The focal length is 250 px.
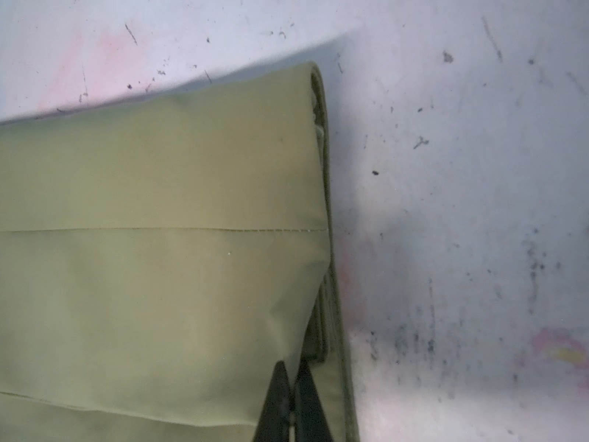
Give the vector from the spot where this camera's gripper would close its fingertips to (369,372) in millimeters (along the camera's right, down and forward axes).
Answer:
(37, 9, 18)

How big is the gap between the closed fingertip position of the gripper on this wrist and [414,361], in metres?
0.055

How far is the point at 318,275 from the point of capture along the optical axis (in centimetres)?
10.8

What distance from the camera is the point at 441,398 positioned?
10.1cm

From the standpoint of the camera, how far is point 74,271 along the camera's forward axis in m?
0.142

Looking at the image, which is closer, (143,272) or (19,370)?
(143,272)

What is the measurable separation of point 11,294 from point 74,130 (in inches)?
4.44

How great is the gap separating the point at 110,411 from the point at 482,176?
213 millimetres

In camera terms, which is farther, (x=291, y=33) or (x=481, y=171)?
(x=291, y=33)

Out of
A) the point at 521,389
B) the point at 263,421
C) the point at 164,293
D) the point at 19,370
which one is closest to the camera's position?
the point at 263,421

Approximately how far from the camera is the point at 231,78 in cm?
13.5

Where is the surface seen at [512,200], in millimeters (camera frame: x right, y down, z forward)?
(82, -7, 96)

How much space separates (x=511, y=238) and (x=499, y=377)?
0.164 ft

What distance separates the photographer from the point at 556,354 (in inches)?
3.57

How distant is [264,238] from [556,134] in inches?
4.59

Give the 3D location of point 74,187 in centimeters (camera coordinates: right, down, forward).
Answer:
(-13.2, -1.9, 14.7)

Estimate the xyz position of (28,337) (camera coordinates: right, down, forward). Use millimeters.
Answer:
(-172, 70, 154)

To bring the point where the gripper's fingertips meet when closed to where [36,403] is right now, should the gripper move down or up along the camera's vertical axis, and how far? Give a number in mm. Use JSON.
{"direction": "down", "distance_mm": 58}

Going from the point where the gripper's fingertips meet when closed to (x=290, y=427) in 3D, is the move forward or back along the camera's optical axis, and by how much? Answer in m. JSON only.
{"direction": "back", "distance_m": 0.019}

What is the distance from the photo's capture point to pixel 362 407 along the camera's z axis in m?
0.110

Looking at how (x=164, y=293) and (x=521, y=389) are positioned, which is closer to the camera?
(x=521, y=389)

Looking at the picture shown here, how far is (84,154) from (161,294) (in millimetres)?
94

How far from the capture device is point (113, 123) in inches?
5.54

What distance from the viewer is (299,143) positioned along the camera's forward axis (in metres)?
0.112

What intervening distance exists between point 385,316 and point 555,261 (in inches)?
2.47

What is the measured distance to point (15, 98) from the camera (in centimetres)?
19.9

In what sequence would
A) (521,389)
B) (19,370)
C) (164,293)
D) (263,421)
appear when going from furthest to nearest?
(19,370), (164,293), (521,389), (263,421)
